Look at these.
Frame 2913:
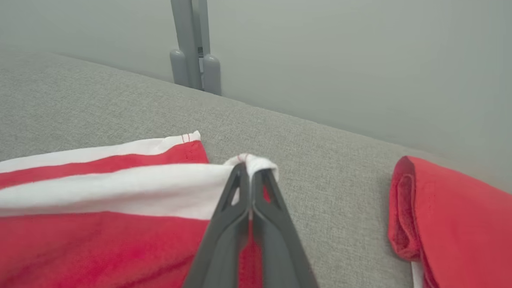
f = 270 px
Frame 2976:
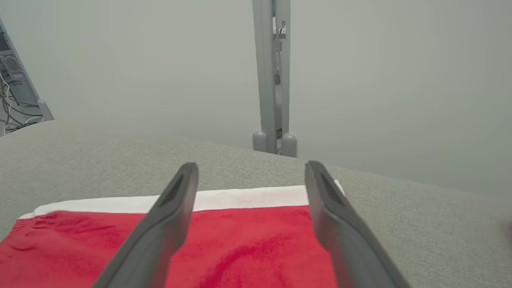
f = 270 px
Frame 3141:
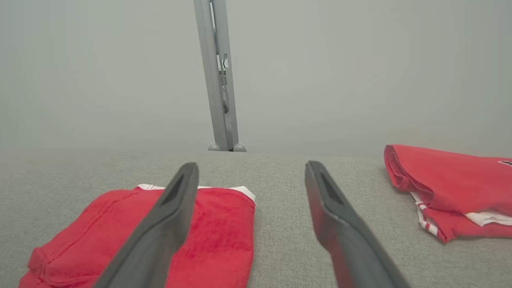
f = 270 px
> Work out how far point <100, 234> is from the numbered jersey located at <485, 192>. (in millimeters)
about 401 mm
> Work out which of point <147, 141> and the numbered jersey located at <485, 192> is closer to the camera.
the numbered jersey located at <485, 192>
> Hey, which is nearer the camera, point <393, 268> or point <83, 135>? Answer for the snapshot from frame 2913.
point <393, 268>
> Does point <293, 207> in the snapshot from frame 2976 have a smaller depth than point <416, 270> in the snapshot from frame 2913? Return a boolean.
false
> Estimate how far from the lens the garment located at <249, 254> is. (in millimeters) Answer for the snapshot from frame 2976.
about 224 mm
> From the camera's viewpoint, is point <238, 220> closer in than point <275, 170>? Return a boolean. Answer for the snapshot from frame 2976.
true
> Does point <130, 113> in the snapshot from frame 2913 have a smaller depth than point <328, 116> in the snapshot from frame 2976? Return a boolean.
true
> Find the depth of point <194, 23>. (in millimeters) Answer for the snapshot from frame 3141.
about 669 mm
